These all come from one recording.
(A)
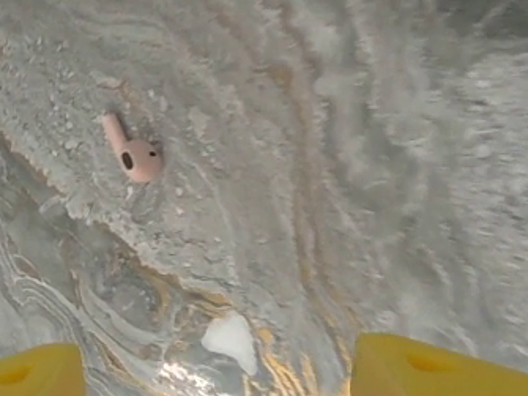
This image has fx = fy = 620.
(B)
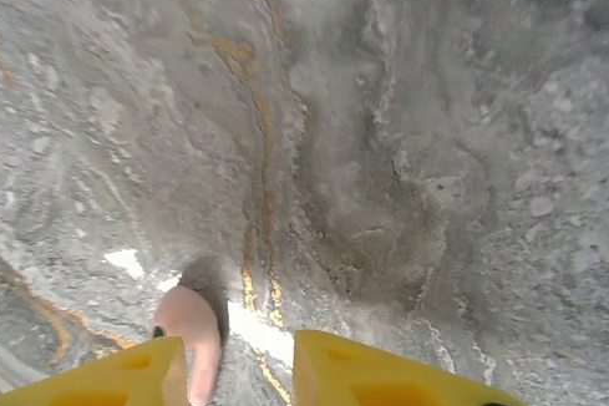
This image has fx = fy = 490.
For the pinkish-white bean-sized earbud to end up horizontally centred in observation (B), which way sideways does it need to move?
right
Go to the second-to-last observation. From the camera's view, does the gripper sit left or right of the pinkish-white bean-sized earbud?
right
